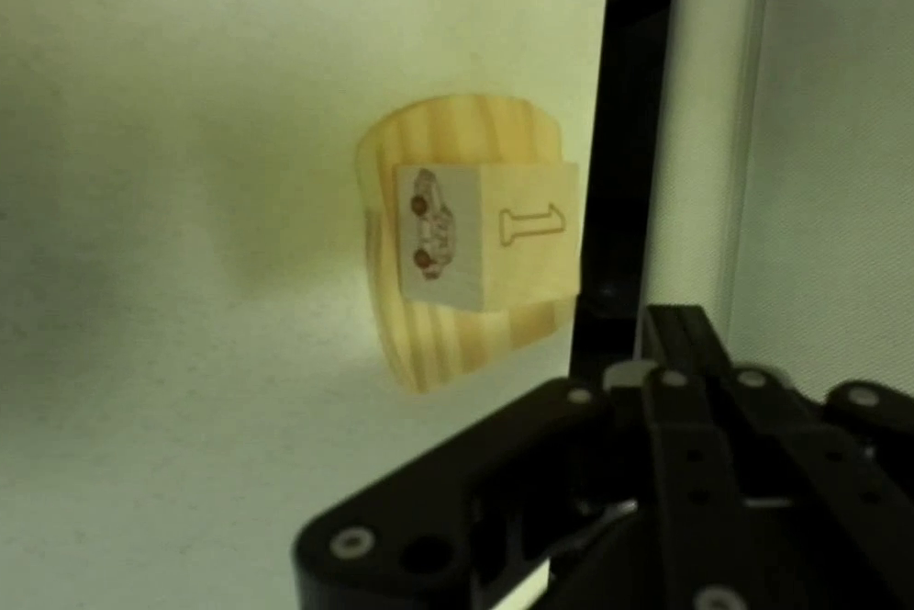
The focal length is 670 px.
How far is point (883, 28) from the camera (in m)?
0.234
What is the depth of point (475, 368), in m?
0.191
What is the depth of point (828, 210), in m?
0.244
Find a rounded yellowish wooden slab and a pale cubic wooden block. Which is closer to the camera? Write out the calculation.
Rounded yellowish wooden slab: pixel (462, 129), depth ~ 16.9 cm
Pale cubic wooden block: pixel (487, 239), depth ~ 13.9 cm
Compare the depths: 13.9 < 16.9
Answer: pale cubic wooden block
